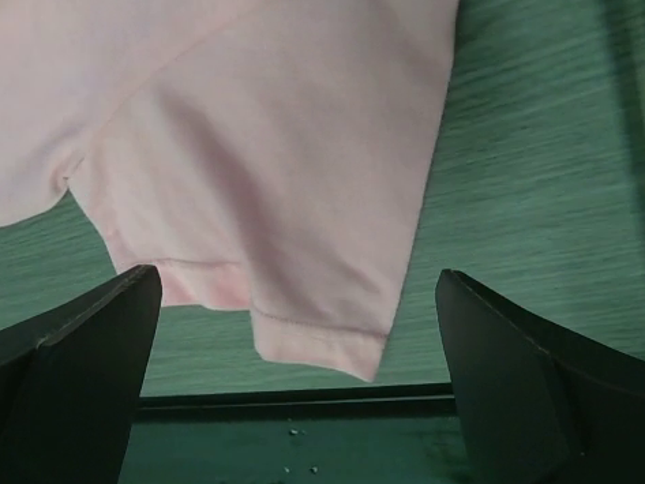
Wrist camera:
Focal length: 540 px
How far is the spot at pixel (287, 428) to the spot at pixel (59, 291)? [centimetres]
15 centimetres
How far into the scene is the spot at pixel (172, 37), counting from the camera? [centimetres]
21 centimetres
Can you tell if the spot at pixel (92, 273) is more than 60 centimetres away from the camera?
No
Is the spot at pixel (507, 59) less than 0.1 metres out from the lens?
No
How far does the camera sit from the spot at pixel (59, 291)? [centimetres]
31 centimetres
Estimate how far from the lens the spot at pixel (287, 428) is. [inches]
12 inches
